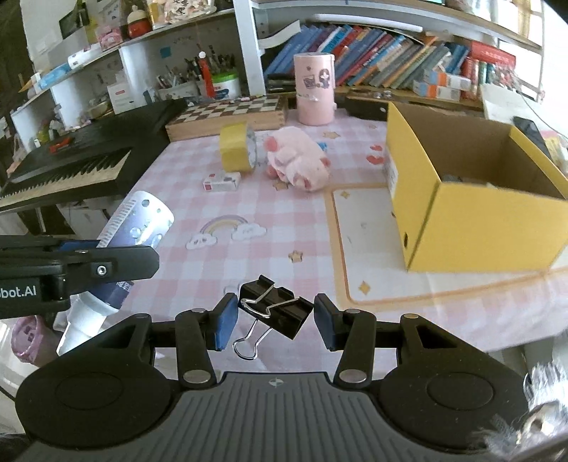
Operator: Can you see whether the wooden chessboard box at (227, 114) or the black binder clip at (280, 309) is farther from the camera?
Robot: the wooden chessboard box
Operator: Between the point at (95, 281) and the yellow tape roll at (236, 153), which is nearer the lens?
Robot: the point at (95, 281)
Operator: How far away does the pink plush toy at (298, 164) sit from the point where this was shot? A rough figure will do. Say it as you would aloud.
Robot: thirty-five centimetres
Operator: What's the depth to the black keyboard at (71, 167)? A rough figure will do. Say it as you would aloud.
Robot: sixty centimetres
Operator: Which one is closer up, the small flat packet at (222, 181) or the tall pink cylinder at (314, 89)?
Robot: the small flat packet
